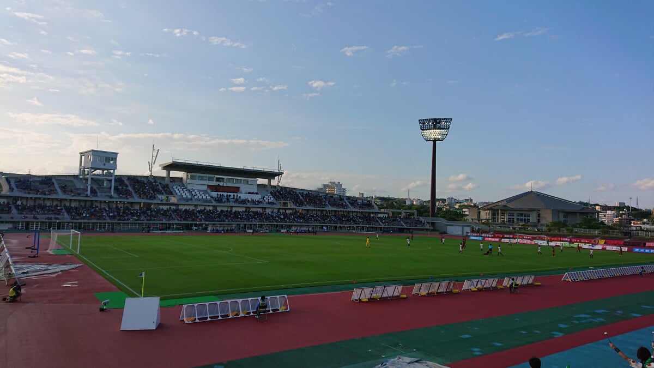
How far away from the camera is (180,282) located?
81.0 ft

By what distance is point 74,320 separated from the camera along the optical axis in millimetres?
16188

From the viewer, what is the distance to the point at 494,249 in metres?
56.8

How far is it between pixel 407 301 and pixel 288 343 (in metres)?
9.04

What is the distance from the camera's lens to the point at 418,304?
823 inches

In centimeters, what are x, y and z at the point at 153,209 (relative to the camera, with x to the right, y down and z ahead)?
(-3134, 464, 7525)

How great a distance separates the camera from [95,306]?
1855 centimetres

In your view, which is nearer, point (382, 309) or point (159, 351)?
point (159, 351)

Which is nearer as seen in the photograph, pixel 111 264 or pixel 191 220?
pixel 111 264

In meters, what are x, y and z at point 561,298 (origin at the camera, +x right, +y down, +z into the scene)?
(13.37, 6.54, 23.73)

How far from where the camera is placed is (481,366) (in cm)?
1273

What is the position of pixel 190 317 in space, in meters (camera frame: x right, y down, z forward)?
(-5.47, 5.33, 16.64)

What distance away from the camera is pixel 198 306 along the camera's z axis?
17.1 m

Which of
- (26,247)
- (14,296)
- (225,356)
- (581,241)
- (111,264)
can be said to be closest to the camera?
(225,356)

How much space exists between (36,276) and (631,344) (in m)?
30.6

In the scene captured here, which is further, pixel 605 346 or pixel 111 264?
pixel 111 264

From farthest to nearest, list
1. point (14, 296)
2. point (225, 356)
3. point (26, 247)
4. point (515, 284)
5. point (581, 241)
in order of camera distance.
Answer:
point (581, 241) > point (26, 247) > point (515, 284) > point (14, 296) > point (225, 356)

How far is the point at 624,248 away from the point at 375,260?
145 feet

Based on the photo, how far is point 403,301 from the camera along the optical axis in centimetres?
2144

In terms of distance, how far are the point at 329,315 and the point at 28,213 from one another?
62.4m

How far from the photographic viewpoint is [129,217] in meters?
70.4

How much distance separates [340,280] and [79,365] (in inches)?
681

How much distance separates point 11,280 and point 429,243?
173ft
